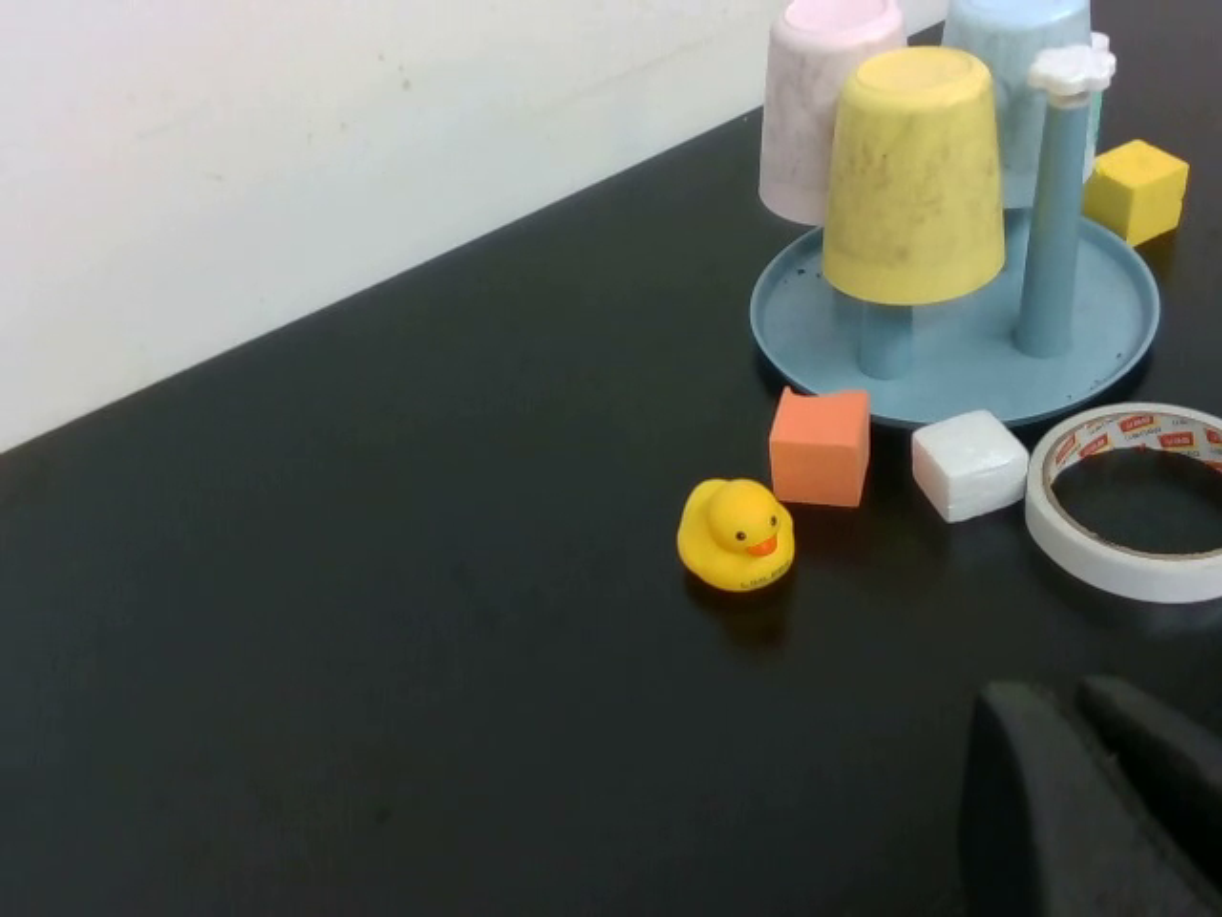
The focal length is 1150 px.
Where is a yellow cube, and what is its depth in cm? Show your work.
Position in the image: (1138, 182)
Edge pixels: (1117, 231), (1158, 149)
Apparent size = √((1158 - 1117)² + (231 - 149)²) = 92 px
Real size ≈ 4.8 cm
Depth = focal length · real size / apparent size = 1150 · 4.8 / 92 = 60.0 cm
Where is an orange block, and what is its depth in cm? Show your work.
Position in the image: (821, 434)
Edge pixels: (816, 503), (822, 396)
Apparent size = √((822 - 816)² + (503 - 396)²) = 107 px
Real size ≈ 4.5 cm
Depth = focal length · real size / apparent size = 1150 · 4.5 / 107 = 48.4 cm
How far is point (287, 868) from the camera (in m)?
0.396
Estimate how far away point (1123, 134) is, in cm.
67.1
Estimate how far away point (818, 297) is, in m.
0.598
